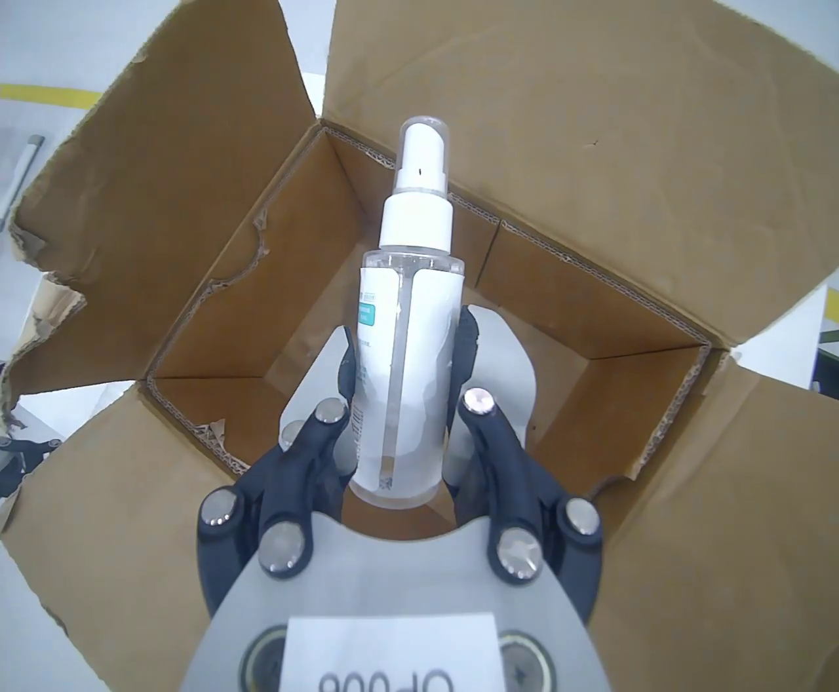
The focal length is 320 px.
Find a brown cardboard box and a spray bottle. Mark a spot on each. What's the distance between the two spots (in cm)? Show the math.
Brown cardboard box: at (175, 248), depth ≈ 18.2 cm
Spray bottle: at (411, 282), depth ≈ 10.9 cm
Difference in the image plane ≈ 14.0 cm
Depth difference = 18.2 - 10.9 = 7.3 cm
Total distance = √(difference in the image plane² + depth difference²) = √(14.0² + 7.3²) = 15.8 cm
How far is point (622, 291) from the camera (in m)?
0.180
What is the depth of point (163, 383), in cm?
23.1
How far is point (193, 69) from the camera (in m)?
0.132
